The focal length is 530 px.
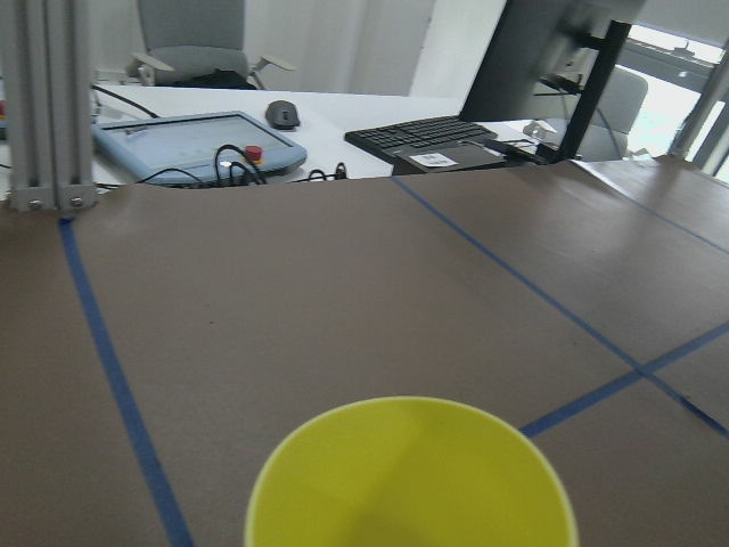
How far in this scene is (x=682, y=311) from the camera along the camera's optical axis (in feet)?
1.894

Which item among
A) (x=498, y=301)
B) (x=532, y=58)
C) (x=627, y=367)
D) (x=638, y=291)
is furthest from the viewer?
(x=532, y=58)

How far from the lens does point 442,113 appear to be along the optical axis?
4.451ft

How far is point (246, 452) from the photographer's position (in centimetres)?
31.4

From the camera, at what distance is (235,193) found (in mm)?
585

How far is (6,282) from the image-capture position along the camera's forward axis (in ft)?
1.280

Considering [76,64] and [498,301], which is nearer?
[76,64]

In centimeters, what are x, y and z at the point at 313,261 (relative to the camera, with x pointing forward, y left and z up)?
(50.3, 4.8, 1.4)

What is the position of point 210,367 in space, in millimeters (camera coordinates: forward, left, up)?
(364, 106, -63)

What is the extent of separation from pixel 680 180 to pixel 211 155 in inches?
34.00

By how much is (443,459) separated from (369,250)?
0.392m

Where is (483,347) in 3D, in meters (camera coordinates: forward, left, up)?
(0.449, -0.101, -0.061)

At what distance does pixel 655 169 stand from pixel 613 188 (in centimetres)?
23.1

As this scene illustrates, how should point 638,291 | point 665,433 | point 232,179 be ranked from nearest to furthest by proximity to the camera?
1. point 665,433
2. point 638,291
3. point 232,179

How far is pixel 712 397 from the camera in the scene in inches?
18.06

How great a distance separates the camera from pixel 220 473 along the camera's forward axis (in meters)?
0.299

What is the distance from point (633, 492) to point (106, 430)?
337 millimetres

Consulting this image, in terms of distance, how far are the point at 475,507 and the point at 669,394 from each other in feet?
1.216

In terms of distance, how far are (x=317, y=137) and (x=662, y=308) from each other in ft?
2.271

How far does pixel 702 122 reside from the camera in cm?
106.4

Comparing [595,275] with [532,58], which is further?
[532,58]

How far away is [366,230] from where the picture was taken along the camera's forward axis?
0.577 m

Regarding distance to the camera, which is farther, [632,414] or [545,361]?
[545,361]
